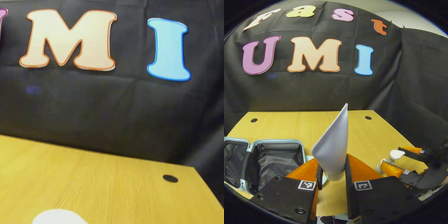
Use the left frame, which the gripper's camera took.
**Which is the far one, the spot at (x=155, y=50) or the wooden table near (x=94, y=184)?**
The spot at (x=155, y=50).

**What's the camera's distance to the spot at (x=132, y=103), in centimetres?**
77.1 centimetres.

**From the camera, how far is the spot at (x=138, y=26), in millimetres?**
741 millimetres.

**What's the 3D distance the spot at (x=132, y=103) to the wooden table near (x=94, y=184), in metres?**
0.401 metres.

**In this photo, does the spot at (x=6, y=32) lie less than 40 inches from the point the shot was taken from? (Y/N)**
Y.

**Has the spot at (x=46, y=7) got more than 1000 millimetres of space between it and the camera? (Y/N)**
N.

